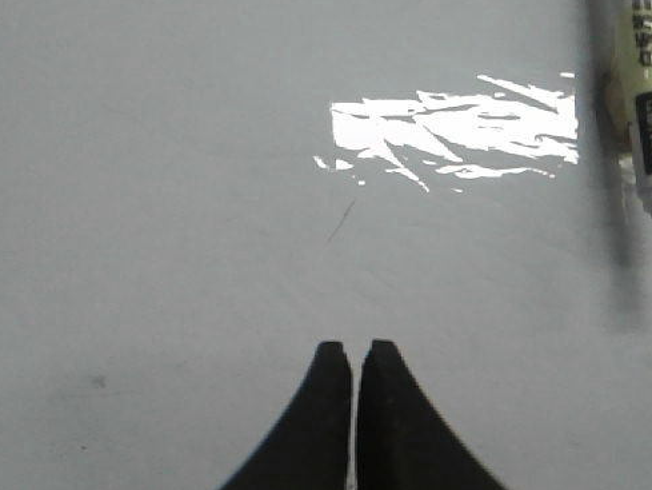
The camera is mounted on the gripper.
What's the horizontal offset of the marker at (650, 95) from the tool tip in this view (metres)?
Right by 0.098 metres.
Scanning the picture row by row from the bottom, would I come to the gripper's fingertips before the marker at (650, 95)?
Yes.
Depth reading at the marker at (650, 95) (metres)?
0.215 metres.
